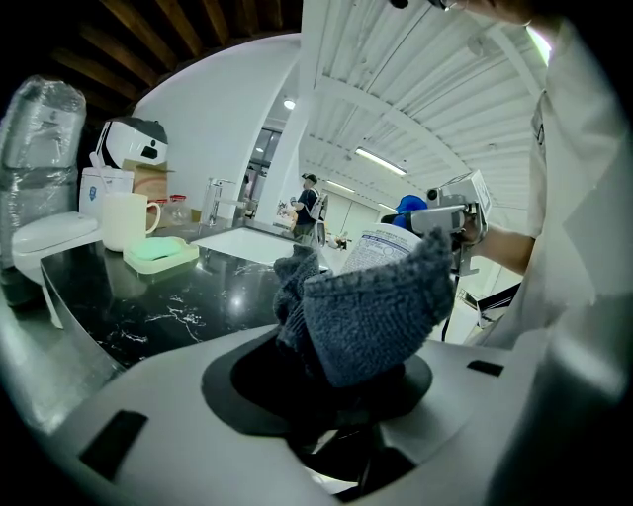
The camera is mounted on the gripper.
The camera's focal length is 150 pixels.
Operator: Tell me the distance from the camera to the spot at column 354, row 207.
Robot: 207.5 inches
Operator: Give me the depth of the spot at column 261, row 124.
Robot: 39.6 inches
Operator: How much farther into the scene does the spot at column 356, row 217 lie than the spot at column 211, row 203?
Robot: 193.8 inches
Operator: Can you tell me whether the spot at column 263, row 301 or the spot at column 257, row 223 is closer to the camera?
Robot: The spot at column 263, row 301
